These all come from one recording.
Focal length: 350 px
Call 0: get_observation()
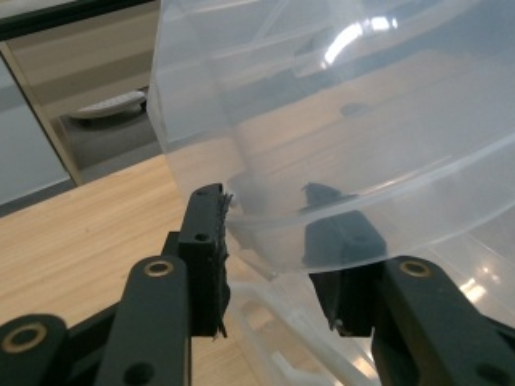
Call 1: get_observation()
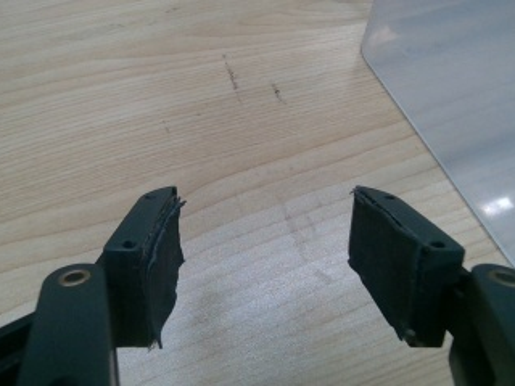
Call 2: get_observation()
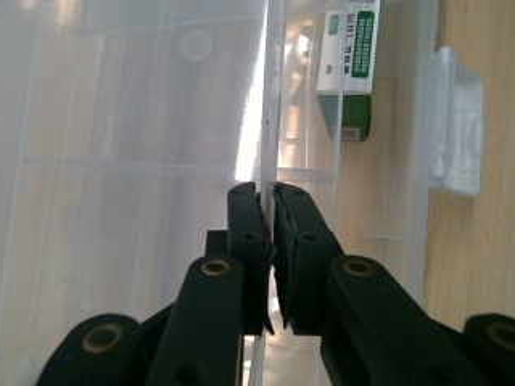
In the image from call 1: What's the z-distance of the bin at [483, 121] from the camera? About 18.6 centimeters.
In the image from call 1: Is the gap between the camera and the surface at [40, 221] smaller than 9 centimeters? Nope.
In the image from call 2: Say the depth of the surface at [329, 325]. About 7.8 centimeters.
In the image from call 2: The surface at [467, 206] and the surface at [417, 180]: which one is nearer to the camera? The surface at [417, 180].
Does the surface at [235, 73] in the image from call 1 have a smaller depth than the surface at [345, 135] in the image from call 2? Yep.
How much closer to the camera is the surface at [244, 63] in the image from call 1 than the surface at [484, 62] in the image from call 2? 5.1 centimeters.
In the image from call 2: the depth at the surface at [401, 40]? About 27.1 centimeters.
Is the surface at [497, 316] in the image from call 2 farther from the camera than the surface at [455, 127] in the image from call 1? Nope.
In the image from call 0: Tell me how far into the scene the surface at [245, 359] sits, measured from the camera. About 26.8 centimeters.
